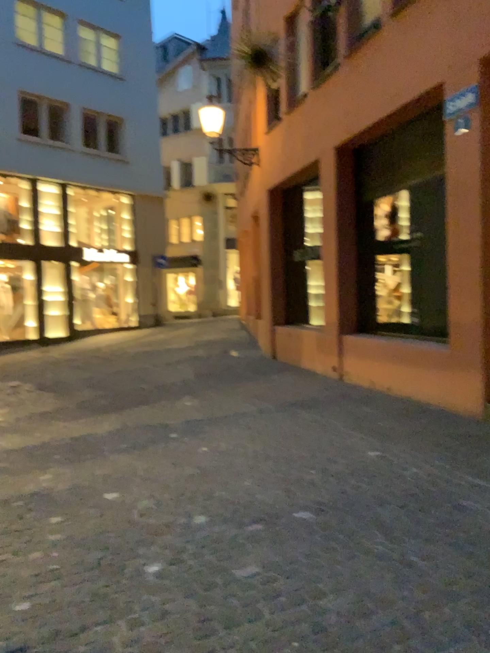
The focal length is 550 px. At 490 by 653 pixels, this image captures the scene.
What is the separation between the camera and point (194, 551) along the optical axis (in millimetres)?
2844

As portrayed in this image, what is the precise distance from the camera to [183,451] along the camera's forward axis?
4.73m

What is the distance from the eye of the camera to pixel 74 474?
4.40 m

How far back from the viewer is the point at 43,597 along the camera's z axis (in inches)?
99.4

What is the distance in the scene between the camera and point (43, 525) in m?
3.36

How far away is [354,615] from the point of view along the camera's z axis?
2182 mm

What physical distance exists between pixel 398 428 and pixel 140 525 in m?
2.61

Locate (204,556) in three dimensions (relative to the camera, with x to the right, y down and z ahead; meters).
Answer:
(-0.20, 1.20, 2.77)

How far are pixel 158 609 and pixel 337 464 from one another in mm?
2010

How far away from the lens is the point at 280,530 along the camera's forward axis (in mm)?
3002

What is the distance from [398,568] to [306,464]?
5.27 ft

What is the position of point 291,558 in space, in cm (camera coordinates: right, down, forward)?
(23, 117, 268)

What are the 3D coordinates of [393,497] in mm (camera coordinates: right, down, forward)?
(913, 1091, 3346)

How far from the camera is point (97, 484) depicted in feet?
13.4

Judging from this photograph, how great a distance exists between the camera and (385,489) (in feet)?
11.4
